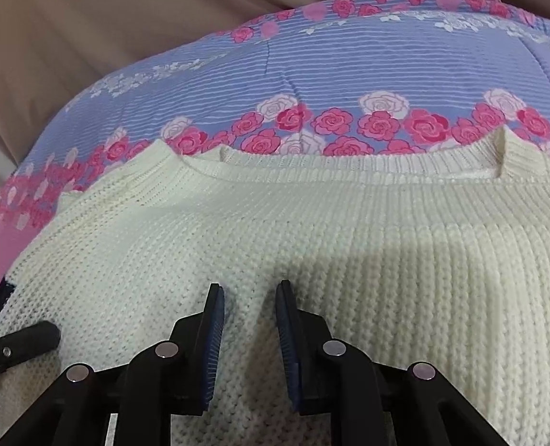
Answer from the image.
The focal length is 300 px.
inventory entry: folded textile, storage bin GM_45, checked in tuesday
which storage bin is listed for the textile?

GM_45

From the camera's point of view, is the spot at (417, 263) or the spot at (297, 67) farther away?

The spot at (297, 67).

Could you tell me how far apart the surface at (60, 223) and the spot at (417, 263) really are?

8.3 inches.

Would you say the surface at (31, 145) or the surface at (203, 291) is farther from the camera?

The surface at (31, 145).

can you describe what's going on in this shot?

a cream ribbed cloth fills most of the view, with a blue fabric covered in pink and white roses behind it. black gripper parts poke in from the bottom and left, and there's a plain brown area in the top left corner.

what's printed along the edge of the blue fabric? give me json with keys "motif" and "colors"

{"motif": "roses", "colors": ["pink", "white"]}

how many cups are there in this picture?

none, no cups here

